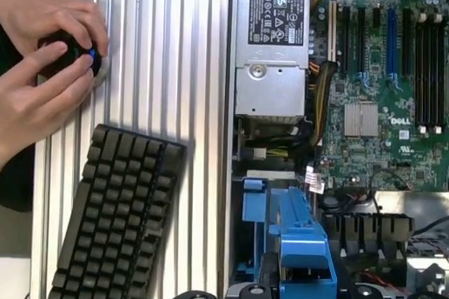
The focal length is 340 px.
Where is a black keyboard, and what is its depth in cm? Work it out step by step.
Location: (109, 236)
Edge pixels: (67, 228), (155, 252)
Size in the image = sqrt((155 - 67)**2 + (252 - 228)**2) = 91 px
Actual size ~ 11.8 cm
Distance from the camera = focal length * actual size / size in the image = 340 * 11.8 / 91 = 44.1 cm
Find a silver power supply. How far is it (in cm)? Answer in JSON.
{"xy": [274, 40], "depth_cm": 31.0}
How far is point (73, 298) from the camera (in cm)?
43.1
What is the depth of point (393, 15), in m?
0.450
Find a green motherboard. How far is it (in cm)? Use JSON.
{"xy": [432, 94], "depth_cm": 45.2}
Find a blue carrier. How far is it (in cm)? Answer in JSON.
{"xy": [303, 255], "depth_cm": 11.4}
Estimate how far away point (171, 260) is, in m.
0.470
